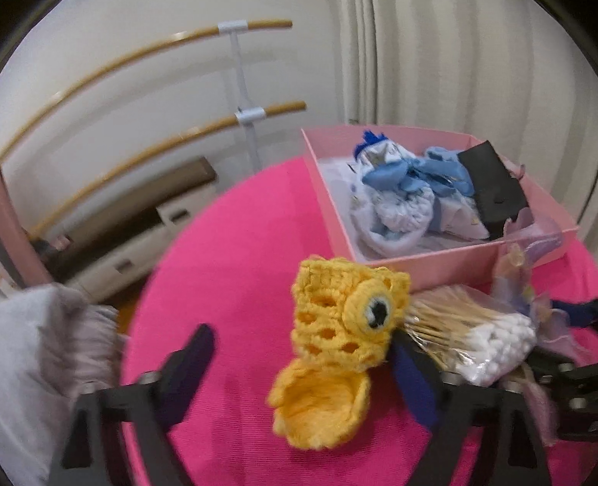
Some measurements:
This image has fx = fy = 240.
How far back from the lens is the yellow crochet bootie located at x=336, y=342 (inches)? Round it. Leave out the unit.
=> 3
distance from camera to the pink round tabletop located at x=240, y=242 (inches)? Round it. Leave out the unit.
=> 6
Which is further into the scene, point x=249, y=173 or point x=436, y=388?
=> point x=249, y=173
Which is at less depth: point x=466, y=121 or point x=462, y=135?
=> point x=462, y=135
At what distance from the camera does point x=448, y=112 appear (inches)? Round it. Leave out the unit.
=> 32
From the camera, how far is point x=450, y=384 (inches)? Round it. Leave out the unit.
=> 2
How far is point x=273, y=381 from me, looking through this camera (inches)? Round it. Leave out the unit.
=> 4
